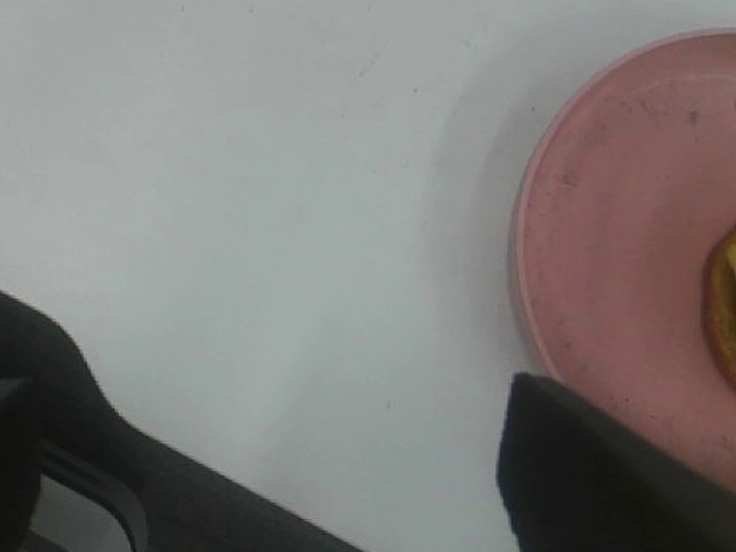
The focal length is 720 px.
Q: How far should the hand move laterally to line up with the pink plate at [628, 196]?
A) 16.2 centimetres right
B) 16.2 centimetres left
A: A
